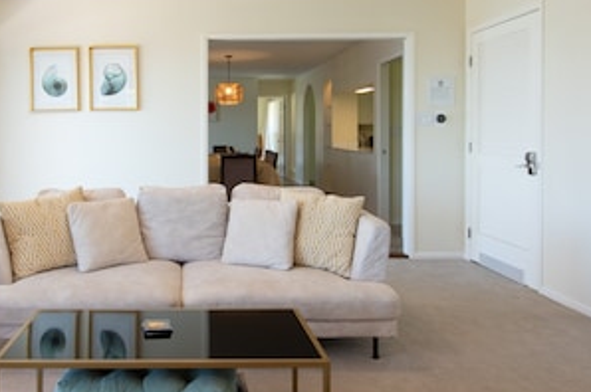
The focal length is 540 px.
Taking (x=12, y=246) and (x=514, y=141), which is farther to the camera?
(x=514, y=141)

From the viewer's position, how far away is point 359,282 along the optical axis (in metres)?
3.20

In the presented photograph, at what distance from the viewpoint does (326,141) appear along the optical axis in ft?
34.2

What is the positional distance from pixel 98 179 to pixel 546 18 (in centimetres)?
404

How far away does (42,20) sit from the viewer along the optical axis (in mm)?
4864

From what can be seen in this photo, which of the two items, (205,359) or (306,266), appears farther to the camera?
(306,266)

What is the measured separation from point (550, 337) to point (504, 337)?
0.91 ft

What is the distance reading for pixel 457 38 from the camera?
5.58 metres

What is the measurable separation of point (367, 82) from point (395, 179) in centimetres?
140

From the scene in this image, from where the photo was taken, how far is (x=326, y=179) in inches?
415

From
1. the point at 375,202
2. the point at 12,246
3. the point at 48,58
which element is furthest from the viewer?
the point at 375,202

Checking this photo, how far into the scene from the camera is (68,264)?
10.2ft

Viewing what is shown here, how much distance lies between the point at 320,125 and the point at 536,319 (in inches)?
292

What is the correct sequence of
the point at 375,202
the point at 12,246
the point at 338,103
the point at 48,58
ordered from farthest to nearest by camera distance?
the point at 338,103, the point at 375,202, the point at 48,58, the point at 12,246

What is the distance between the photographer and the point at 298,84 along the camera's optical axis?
13.2 m

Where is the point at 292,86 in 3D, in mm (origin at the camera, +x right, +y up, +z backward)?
(-164, 2791, -13662)

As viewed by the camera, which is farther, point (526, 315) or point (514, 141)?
point (514, 141)

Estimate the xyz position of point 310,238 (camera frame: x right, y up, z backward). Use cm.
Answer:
(6, -25, -341)

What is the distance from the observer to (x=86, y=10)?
4.92 meters

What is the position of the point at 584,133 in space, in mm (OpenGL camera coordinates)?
(1883, 450, -4130)

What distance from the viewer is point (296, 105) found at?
1322cm

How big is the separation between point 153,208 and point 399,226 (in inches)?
185

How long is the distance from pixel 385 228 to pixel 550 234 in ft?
6.06
